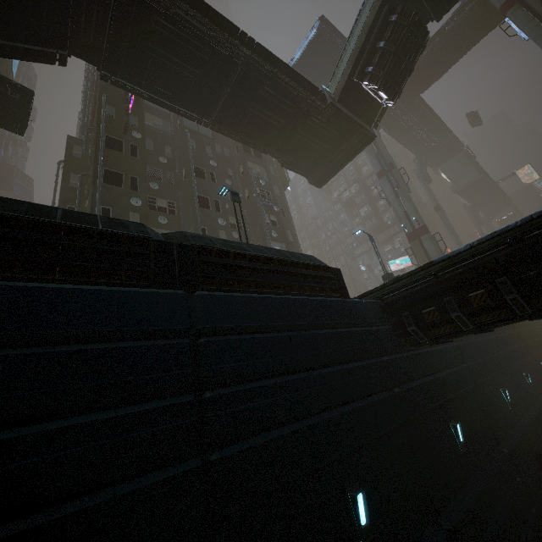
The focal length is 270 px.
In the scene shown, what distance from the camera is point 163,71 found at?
1440 centimetres

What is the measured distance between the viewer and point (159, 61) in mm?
13945

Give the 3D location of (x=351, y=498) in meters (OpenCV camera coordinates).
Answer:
(1.67, 4.68, 5.58)

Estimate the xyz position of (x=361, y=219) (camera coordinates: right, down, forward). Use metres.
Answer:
(18.78, -10.67, 56.44)

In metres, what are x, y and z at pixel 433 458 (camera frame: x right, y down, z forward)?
(4.68, 5.41, 7.82)

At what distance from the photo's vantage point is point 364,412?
263 inches

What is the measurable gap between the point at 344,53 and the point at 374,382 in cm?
2077

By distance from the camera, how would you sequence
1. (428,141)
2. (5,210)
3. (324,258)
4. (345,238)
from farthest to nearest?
(324,258) > (345,238) > (428,141) > (5,210)

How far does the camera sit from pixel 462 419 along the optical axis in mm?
9805

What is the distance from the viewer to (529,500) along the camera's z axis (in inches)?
380

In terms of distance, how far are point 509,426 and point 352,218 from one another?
167 feet

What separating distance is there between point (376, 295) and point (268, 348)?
5599mm

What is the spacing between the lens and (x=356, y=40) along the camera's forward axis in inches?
693

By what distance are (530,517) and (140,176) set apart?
971 inches

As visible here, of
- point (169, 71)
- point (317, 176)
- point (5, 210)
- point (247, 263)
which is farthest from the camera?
point (317, 176)

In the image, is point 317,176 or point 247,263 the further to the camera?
point 317,176

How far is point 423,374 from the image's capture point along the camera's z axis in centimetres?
918

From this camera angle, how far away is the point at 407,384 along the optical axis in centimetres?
859

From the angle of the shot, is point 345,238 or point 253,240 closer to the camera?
point 253,240

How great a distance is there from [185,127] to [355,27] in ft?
46.9

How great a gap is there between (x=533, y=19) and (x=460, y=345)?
99.8 ft

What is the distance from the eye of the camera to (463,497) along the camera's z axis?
780 centimetres

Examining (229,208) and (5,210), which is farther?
(229,208)
